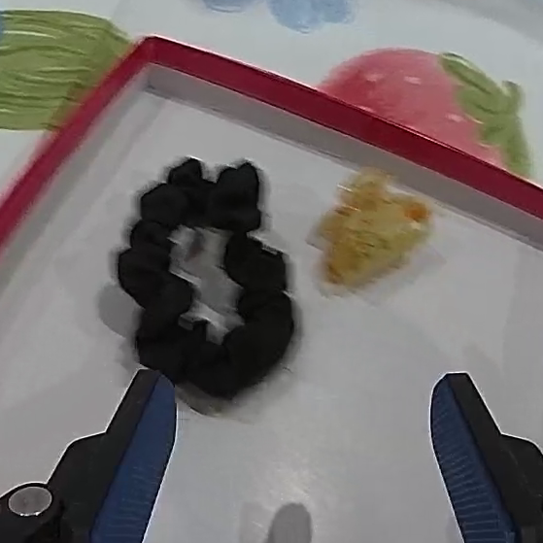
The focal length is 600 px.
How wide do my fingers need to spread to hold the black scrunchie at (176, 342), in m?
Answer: 0.052 metres
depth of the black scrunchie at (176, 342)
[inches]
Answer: Approximately 7.0 inches.
